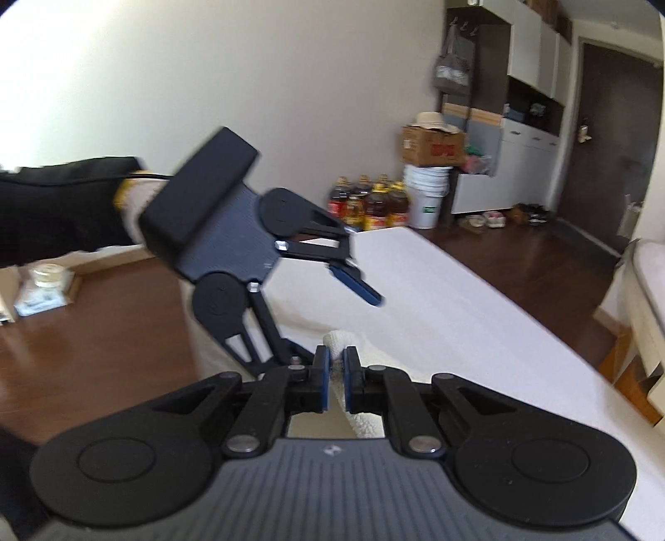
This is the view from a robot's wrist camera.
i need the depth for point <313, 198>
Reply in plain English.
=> 6.4 feet.
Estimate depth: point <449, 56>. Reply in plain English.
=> Depth: 5.4 feet.
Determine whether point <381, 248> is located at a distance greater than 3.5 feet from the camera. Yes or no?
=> No
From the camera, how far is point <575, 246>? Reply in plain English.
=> Close to 7.1 feet.
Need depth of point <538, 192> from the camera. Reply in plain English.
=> Its depth is about 8.2 feet.
